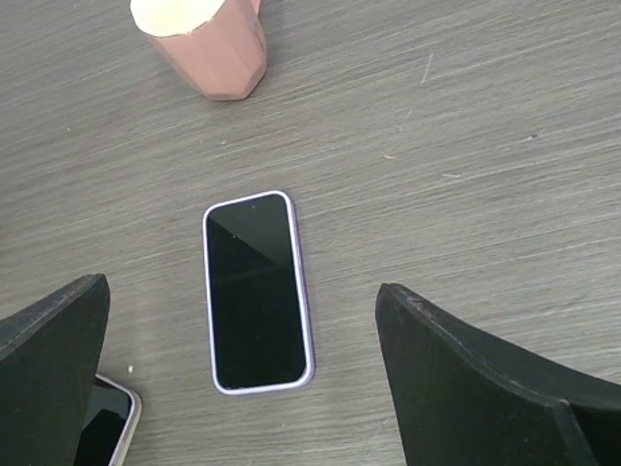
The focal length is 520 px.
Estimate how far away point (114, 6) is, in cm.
55.2
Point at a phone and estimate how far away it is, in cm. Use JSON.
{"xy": [261, 341], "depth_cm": 38.1}
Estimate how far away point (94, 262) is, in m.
0.46
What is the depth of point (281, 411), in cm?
37.2
